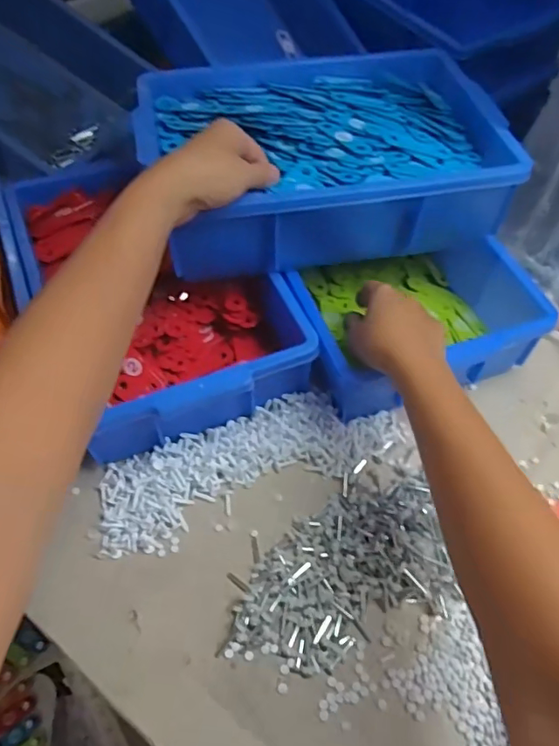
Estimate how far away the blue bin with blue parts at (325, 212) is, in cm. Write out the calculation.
Edge pixels: (141, 164), (507, 122)
True span ~ 40.9 cm
Span in the image = sqrt((507 - 141)**2 + (164 - 122)**2) = 368 px
Focal length ~ 530 px
Distance = focal length * true span / span in the image = 530 * 40.9 / 368 = 58.9 cm
